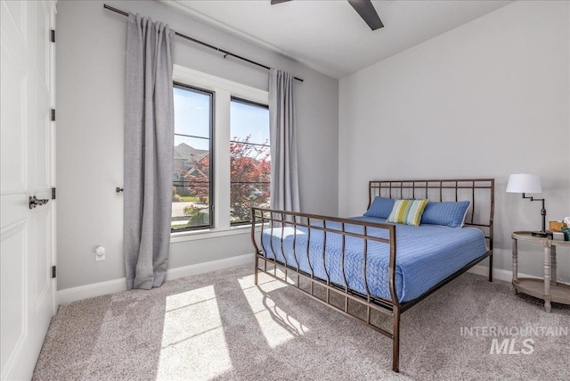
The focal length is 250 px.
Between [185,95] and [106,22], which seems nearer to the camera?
[106,22]

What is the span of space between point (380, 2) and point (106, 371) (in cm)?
372

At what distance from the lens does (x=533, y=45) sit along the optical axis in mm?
2543

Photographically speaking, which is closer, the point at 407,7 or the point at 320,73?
the point at 407,7

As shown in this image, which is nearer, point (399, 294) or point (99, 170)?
point (399, 294)

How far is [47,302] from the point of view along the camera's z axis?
1758 mm

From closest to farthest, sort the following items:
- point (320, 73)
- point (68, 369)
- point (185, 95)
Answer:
point (68, 369) → point (185, 95) → point (320, 73)

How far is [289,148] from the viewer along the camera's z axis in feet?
11.7

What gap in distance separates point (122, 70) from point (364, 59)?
3169mm

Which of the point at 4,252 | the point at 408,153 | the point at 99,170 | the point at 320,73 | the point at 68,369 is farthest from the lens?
the point at 320,73

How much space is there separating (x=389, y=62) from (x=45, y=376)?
4.66m

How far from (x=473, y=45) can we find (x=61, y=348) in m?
4.66

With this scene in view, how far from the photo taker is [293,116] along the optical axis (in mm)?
3639

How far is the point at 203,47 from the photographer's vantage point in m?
2.87

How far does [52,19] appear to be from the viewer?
1941mm

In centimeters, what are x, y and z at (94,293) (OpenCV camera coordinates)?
(-171, 92, 224)

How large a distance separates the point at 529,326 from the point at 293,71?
3.75m

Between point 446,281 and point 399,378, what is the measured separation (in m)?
0.83

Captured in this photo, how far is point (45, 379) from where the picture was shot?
1293mm

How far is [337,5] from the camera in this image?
2.63m

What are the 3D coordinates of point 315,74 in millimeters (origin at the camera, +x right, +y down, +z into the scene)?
(499, -1882, 4062)

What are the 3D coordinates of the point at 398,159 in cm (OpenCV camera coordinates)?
(164, -45, 360)

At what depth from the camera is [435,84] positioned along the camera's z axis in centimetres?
324
